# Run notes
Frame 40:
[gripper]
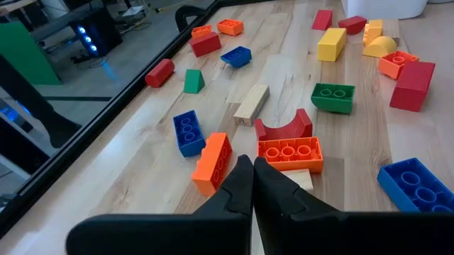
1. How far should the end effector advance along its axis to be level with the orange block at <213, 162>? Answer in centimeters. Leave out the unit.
11.4
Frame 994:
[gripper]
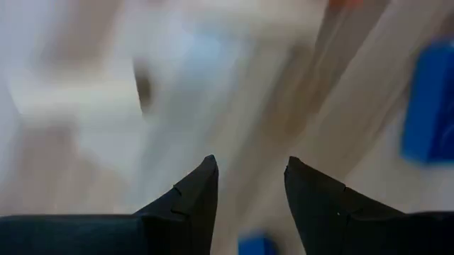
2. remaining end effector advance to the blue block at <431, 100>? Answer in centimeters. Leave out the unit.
2.2
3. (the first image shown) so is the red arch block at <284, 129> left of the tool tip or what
no
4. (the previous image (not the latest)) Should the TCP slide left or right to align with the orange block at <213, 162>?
left
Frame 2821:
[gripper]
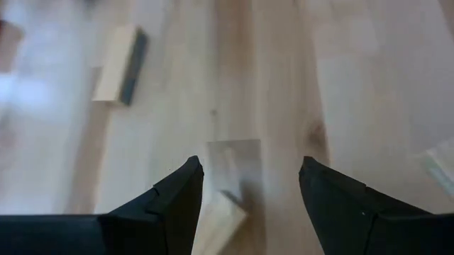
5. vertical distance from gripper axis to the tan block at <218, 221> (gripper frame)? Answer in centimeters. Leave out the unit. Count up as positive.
-4.2
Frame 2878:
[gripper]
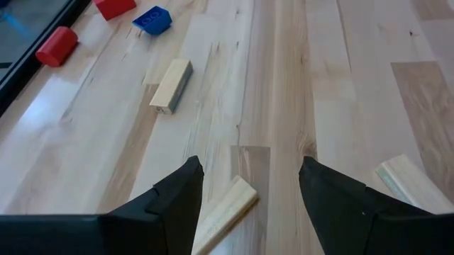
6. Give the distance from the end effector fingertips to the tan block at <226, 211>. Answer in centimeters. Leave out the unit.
8.9
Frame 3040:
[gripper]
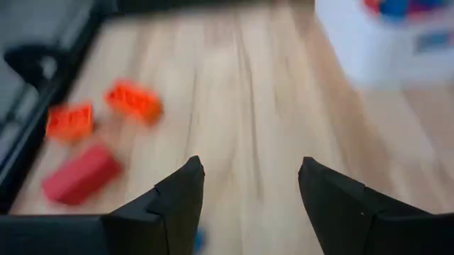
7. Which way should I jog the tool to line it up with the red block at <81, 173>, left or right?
left
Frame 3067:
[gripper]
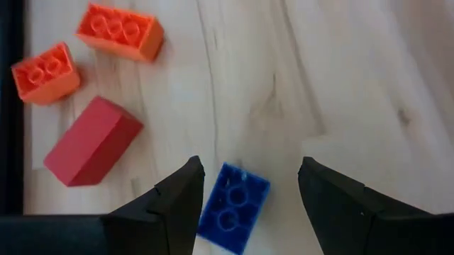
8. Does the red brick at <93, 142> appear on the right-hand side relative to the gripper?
no
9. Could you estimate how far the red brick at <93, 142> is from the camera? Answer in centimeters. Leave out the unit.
15.7
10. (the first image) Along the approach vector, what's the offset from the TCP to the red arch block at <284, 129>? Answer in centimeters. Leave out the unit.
16.6
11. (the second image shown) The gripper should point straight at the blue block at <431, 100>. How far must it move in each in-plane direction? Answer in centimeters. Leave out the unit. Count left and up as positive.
[-9.7, 2.9]
